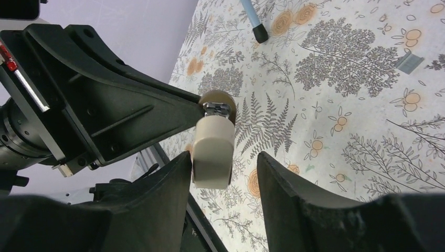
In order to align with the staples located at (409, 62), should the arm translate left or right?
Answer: right
